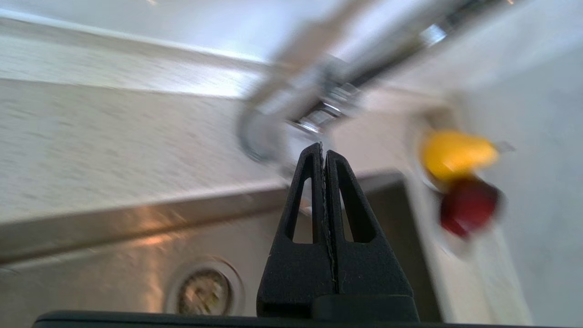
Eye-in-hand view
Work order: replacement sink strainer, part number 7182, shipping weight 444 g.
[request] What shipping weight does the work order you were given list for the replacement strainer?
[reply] The work order lists a shipping weight of 444 g.
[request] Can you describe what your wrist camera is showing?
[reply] I'm looking down at a metal sink with a round drain, set into a pale speckled countertop with a faucet behind it. A yellow object and a red object sit in the corner on the right, beside a pale wall. My black gripper fingers are in front, and much of the background is blurry.
[request] i need the depth for the spot at (x=291, y=132)
Reply in plain English.
[reply] Seen from the camera, the spot at (x=291, y=132) lies at a depth of 245 millimetres.
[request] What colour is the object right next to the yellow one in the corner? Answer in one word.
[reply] Red
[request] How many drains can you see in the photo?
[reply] I can see one drain.
